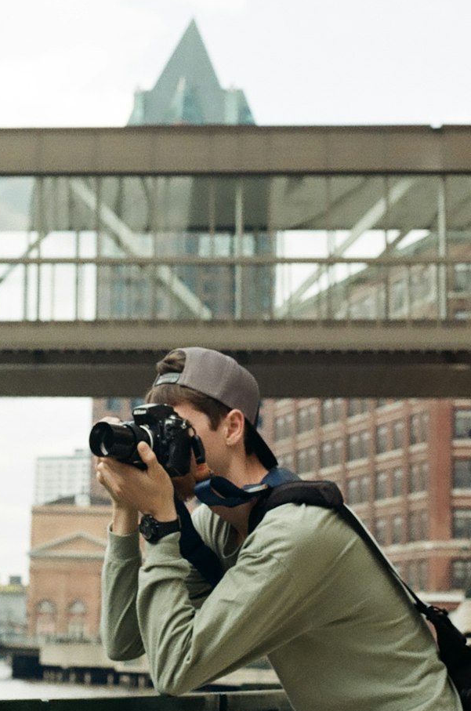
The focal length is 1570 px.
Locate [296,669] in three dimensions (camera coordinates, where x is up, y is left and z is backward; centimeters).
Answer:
(-62, -12, -308)

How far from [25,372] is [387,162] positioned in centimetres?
873

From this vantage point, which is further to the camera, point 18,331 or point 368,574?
point 18,331

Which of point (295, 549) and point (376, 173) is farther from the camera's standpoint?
point (376, 173)

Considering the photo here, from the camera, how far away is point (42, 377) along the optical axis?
111 ft

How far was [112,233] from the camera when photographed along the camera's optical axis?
3295cm

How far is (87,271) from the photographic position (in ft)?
107

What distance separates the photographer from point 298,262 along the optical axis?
106 feet

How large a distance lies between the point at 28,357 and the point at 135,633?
29.0 meters

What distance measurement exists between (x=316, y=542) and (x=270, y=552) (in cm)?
9

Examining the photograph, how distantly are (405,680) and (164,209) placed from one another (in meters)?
30.1

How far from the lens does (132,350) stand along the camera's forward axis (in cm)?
3137

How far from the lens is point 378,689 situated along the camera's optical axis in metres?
3.04

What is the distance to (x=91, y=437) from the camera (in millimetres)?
2996

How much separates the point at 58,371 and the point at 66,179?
13.3ft

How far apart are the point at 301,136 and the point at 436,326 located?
5.19 m

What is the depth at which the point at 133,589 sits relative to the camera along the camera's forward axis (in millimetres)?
3377

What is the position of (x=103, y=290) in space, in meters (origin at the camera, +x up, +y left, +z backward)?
(1.34, 2.73, -32.32)

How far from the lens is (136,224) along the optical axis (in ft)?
108

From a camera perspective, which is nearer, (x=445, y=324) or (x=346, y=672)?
(x=346, y=672)

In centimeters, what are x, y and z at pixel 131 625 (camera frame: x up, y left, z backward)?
(-58, 23, -336)
